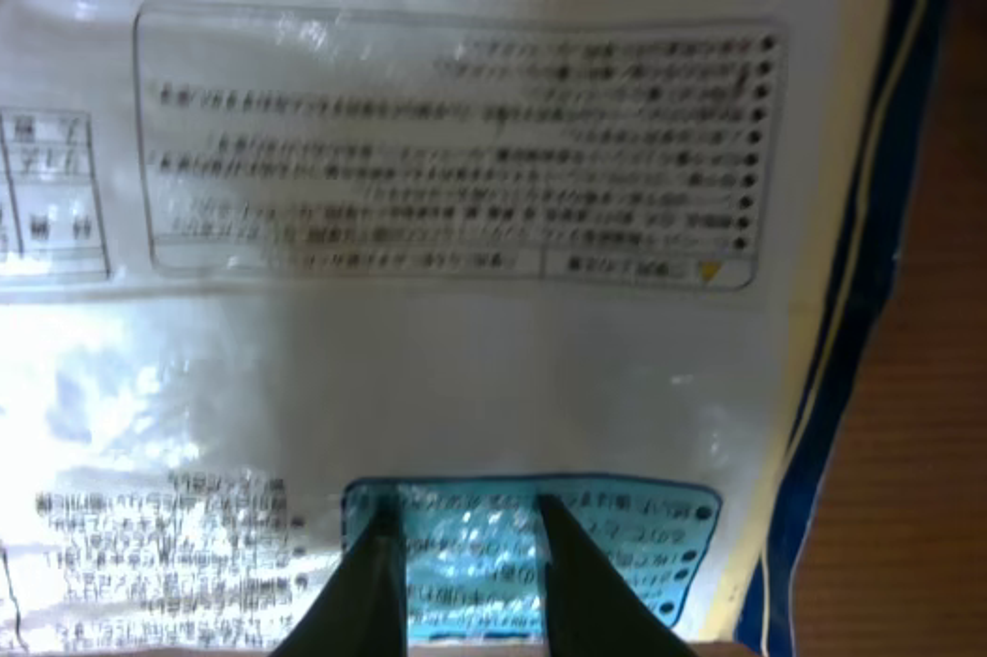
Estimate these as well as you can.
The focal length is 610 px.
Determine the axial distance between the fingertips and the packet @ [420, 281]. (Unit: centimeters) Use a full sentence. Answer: The fingertips would come level with the packet @ [420, 281] after a forward move of 3 centimetres.
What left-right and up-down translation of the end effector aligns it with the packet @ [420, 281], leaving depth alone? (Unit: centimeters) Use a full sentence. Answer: For the TCP to aim directly at the packet @ [420, 281], the required in-plane correction is 1 centimetre to the left and 3 centimetres up.
